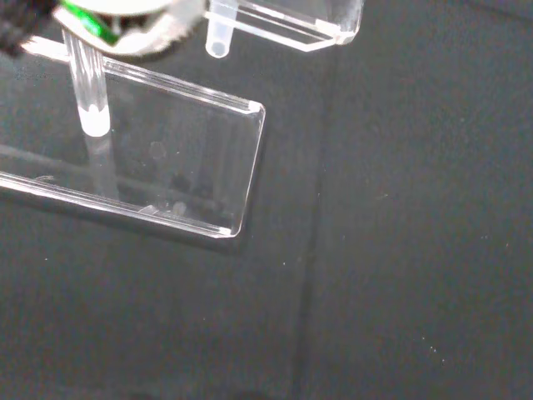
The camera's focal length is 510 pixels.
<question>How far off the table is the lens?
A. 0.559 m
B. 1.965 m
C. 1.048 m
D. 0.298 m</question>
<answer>D</answer>
